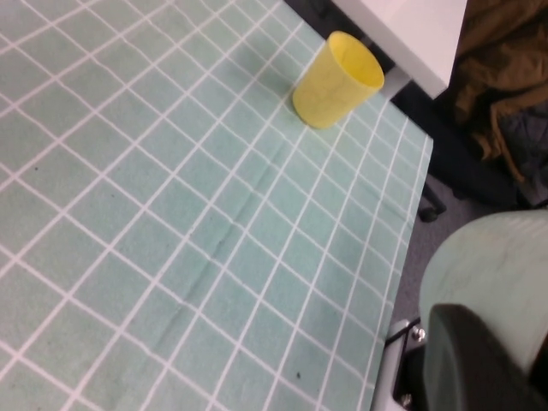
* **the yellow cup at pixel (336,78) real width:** 7cm
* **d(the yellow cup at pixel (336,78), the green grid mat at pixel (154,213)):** 24cm
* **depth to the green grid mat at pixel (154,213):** 41cm
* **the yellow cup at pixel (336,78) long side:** 11cm
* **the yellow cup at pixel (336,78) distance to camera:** 53cm
